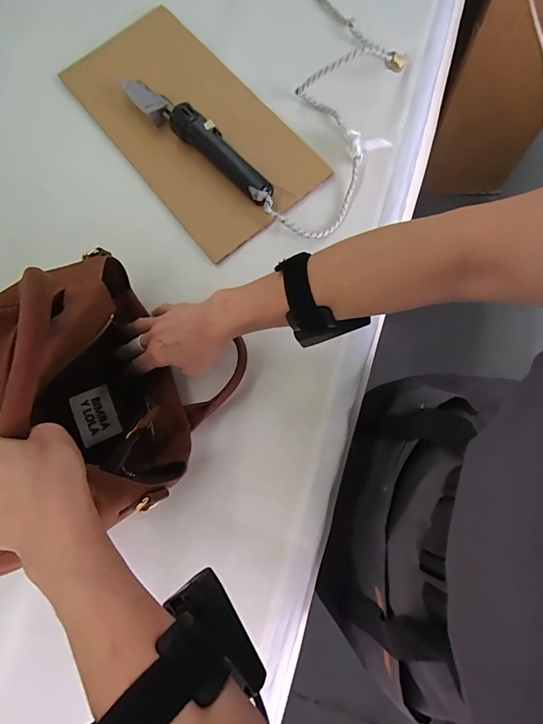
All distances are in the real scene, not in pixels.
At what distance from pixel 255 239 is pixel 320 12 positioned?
1.203 ft

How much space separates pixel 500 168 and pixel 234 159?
1.33 m

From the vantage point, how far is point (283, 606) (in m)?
0.38

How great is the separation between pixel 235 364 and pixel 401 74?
1.484 feet

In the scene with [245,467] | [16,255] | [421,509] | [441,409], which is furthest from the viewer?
[16,255]

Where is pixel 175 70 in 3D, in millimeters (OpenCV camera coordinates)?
(-133, -406, 544)

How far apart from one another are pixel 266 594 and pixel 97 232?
1.610 ft

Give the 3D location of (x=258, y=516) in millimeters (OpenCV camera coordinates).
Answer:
(-13, 158, 400)

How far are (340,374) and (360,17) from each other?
66.6 centimetres

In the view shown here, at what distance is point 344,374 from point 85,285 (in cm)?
27.9

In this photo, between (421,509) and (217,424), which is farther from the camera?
(217,424)

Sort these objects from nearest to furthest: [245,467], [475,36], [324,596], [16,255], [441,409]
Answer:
[441,409], [245,467], [16,255], [324,596], [475,36]

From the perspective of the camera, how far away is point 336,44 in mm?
555

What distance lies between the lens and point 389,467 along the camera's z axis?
403 mm

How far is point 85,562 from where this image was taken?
0.645ft

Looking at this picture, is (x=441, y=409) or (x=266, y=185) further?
(x=266, y=185)

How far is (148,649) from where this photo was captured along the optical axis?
180mm

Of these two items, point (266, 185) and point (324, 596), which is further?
point (324, 596)

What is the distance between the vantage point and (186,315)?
0.37m

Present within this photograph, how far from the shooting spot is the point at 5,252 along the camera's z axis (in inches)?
20.92

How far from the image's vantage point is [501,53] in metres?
0.95

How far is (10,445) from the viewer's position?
239 mm

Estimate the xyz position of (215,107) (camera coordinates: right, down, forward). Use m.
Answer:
(-0.078, -0.353, 0.542)
